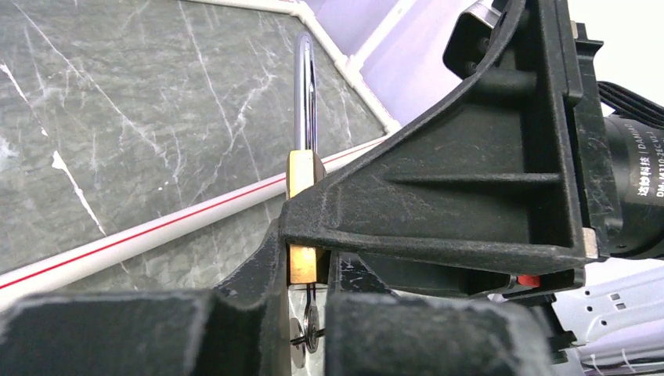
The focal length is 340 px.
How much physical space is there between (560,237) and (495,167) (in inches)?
1.13

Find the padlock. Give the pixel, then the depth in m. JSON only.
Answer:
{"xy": [304, 265], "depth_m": 0.100}

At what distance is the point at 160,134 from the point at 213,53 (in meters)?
0.204

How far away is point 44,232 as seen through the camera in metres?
0.286

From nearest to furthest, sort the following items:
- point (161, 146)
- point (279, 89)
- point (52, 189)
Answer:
point (52, 189) < point (161, 146) < point (279, 89)

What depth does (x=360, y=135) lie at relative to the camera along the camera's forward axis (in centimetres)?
66.5

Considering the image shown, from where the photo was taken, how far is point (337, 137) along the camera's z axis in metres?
0.615

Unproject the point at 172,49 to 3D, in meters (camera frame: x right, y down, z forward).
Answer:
(-0.232, -0.205, 0.490)

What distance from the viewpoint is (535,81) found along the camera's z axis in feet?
0.358

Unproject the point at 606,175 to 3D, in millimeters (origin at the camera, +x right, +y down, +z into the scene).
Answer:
(86, -5, 105)

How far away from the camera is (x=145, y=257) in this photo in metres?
0.322

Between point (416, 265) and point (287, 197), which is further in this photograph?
point (416, 265)

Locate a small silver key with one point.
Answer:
(311, 324)

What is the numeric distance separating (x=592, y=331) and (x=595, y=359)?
1.357ft

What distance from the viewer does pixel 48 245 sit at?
0.282 metres

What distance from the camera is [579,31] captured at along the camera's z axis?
122mm

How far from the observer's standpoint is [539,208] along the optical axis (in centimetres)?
9.7

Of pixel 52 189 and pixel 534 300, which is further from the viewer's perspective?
pixel 534 300

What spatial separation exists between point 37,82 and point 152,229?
0.208m
